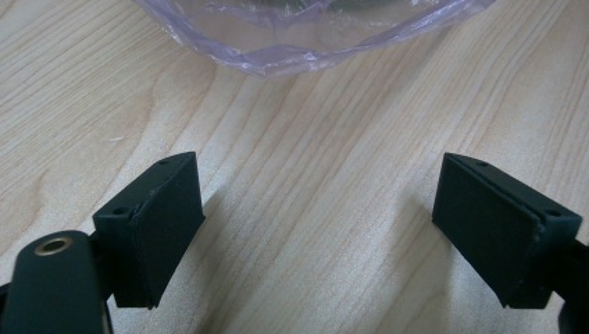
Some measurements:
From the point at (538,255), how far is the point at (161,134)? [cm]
12.0 centimeters
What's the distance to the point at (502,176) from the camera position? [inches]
3.0 inches
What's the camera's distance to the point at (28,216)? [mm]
102 millimeters
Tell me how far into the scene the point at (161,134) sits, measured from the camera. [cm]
11.7 centimeters
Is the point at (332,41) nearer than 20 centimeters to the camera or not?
Yes
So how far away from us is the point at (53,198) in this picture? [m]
0.105 meters
